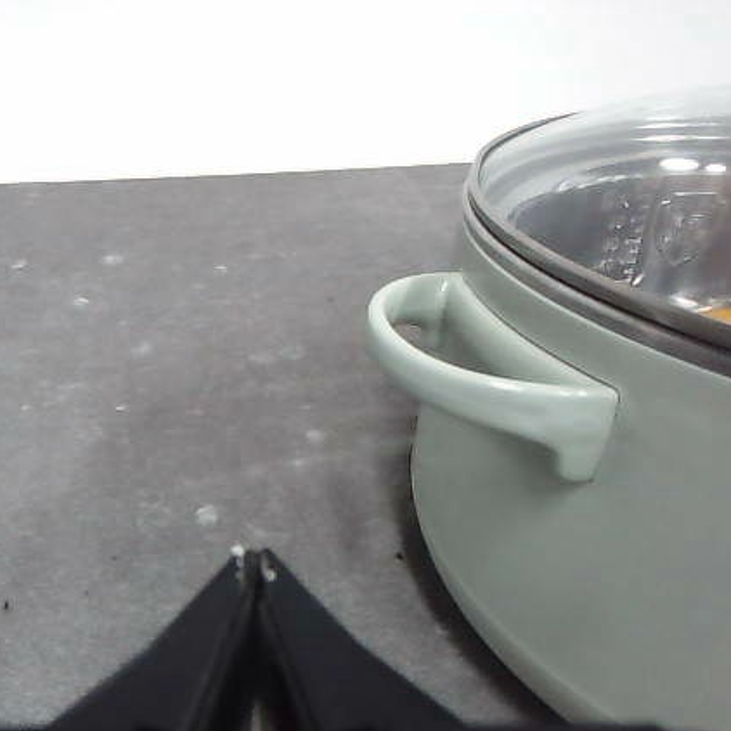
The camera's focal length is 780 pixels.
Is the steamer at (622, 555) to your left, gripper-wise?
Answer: no
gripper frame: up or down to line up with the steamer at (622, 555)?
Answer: down
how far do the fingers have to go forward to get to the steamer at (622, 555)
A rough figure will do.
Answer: 5 cm
